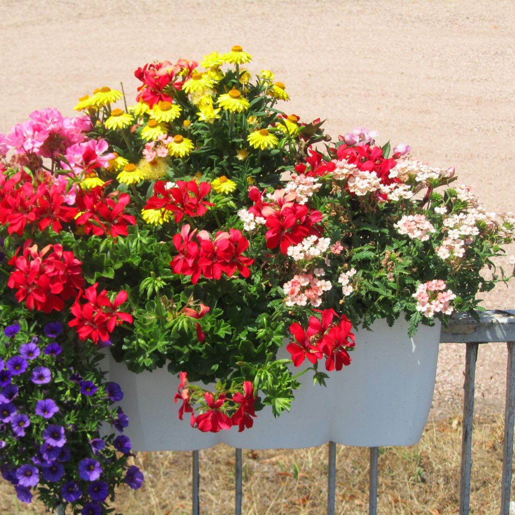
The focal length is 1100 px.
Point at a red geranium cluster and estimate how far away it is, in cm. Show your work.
Position in the image: (210, 254)
Edges: (174, 256), (253, 260)
Size in pixels = √((253 − 174)² + (260 − 256)²) = 79 px
True size ≈ 9.9 cm
Depth = focal length × true size ÷ size in pixels = 1100 × 9.9 ÷ 79 = 137.8 cm
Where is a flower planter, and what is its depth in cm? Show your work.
Position in the image: (314, 410)
Edges: (128, 427), (433, 383)
Size in pixels = √((433 − 128)² + (427 − 383)²) = 308 px
True size ≈ 43.6 cm
Depth = focal length × true size ÷ size in pixels = 1100 × 43.6 ÷ 308 = 155.7 cm
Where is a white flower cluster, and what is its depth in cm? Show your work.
Position in the image: (308, 249)
Edges: (287, 254), (329, 242)
Size in pixels = √((329 − 287)² + (254 − 242)²) = 44 px
True size ≈ 5.6 cm
Depth = focal length × true size ÷ size in pixels = 1100 × 5.6 ÷ 44 = 140.0 cm
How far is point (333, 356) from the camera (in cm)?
140.0
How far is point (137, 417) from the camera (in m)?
1.56
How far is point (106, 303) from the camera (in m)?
1.38
